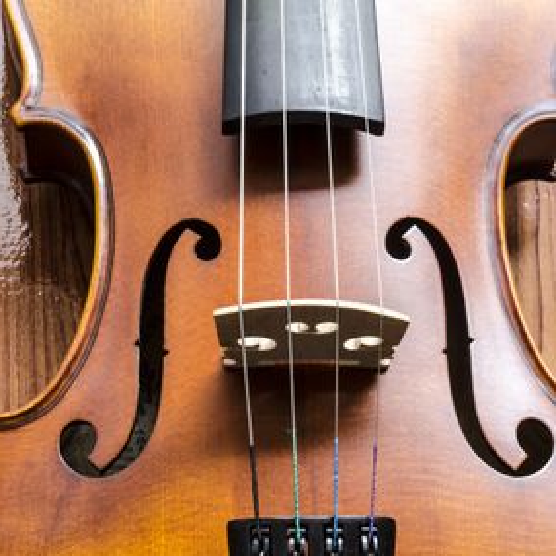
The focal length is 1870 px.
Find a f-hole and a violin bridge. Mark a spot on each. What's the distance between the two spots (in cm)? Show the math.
F-hole: pixel (147, 359), depth ≈ 47.4 cm
Violin bridge: pixel (311, 334), depth ≈ 45.8 cm
Gap across the image ≈ 4.0 cm
Depth gap = 47.4 − 45.8 = 1.6 cm
Total distance = √(gap across the image² + depth gap²) = √(4.0² + 1.6²) = 4.3 cm
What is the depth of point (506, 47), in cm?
52.1
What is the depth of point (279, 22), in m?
0.51
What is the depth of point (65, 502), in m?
0.45
